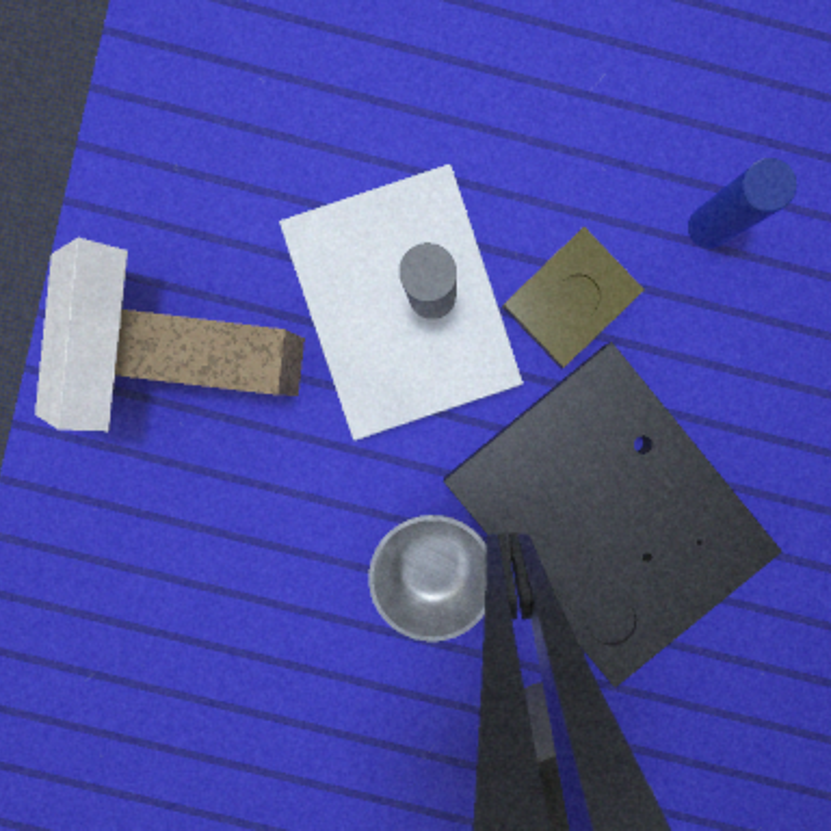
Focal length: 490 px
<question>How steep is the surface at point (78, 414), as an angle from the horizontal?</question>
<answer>Roughly 48°.</answer>
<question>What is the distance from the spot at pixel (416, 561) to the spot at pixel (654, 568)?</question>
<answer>Roughly 6.3 inches.</answer>
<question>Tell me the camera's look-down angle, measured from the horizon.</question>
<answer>Roughly 85°.</answer>
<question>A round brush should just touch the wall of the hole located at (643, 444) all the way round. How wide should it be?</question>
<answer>Roughly 0.5 inches.</answer>
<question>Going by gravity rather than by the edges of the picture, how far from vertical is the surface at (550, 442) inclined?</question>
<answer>Roughly 90°.</answer>
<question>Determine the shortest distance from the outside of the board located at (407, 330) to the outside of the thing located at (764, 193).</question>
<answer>Roughly 5.7 inches.</answer>
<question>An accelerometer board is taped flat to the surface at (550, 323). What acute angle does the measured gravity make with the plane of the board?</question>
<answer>Roughly 89°.</answer>
